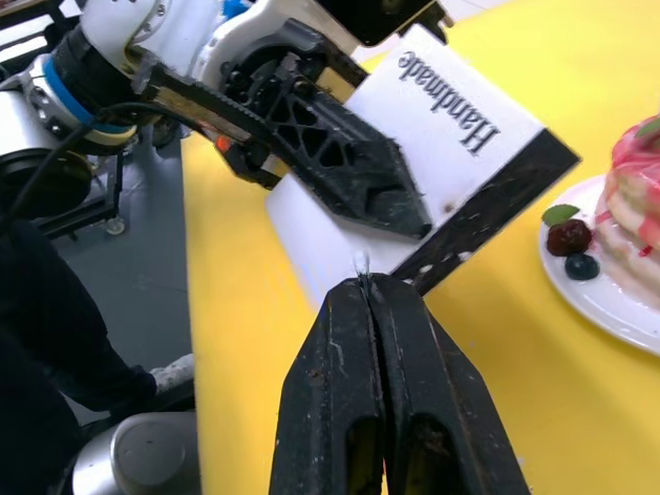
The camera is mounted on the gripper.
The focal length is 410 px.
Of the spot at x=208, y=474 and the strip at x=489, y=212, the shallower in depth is the strip at x=489, y=212.
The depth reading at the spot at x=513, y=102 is 9.3 cm.
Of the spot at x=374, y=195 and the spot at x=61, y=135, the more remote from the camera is the spot at x=61, y=135.
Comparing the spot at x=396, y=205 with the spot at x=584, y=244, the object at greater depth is the spot at x=584, y=244.
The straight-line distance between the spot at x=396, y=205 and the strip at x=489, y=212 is 2.4 cm.
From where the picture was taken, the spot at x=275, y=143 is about 13.5 cm away.
